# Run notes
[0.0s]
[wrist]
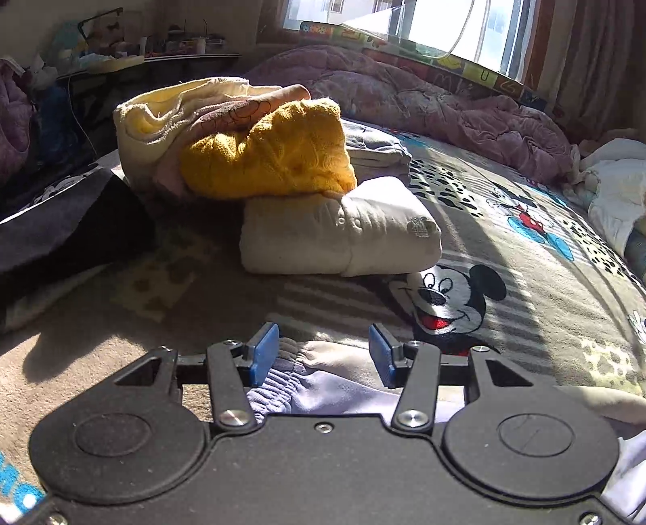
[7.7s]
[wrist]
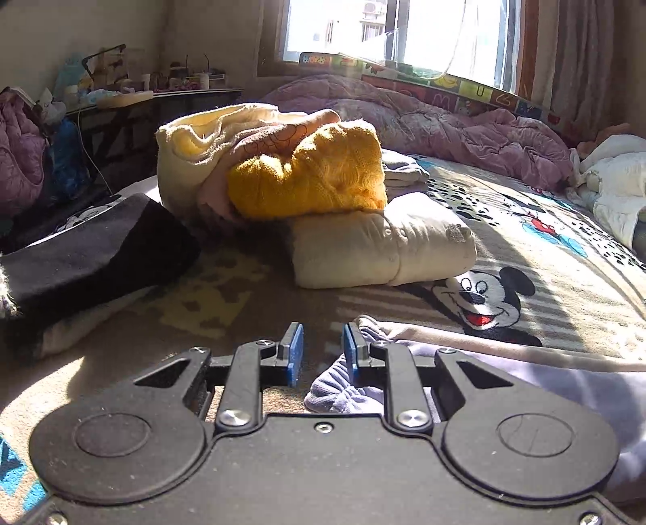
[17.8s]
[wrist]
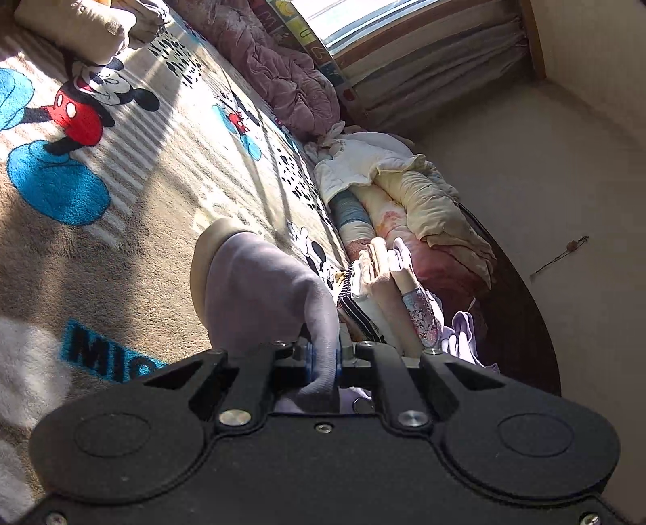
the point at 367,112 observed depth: 1749 millimetres.
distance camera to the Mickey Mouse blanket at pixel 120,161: 263 millimetres.
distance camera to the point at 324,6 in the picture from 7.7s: 1196 millimetres.
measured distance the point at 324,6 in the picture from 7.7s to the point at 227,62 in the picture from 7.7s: 633 millimetres.
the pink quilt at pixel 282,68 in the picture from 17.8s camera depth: 1280 millimetres.
